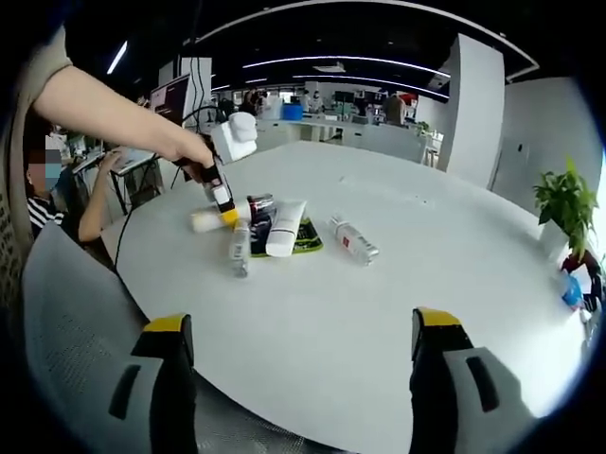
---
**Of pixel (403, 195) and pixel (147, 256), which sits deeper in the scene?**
Of pixel (403, 195) and pixel (147, 256), the one farther from the camera is pixel (403, 195).

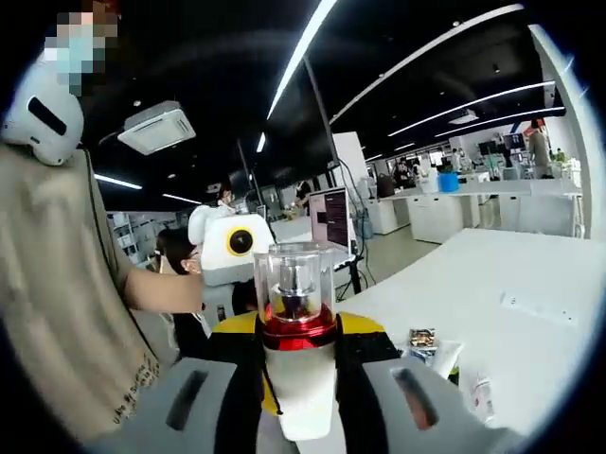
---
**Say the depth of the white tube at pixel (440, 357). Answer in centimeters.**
The white tube at pixel (440, 357) has a depth from the camera of 25.5cm.

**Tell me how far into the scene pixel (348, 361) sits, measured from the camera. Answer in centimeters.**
From where the picture was taken, pixel (348, 361) is about 6.3cm away.

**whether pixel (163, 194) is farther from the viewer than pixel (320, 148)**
Yes

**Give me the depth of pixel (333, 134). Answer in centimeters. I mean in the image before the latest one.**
Relative to the camera, pixel (333, 134) sits at a depth of 486.9cm.

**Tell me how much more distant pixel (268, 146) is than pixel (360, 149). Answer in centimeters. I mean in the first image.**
The depth of pixel (268, 146) minus the depth of pixel (360, 149) comes out to 174.4cm.

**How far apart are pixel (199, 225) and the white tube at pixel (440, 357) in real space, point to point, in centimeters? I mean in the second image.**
A straight line from pixel (199, 225) to the white tube at pixel (440, 357) would be 46.4cm long.

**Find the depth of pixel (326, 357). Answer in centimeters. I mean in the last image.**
Along the camera's viewing axis, pixel (326, 357) is 8.3cm out.

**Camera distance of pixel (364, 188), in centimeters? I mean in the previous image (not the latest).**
The camera sees pixel (364, 188) at a depth of 55.3cm.

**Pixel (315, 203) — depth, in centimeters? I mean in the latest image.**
Pixel (315, 203) is at a depth of 88.2cm.

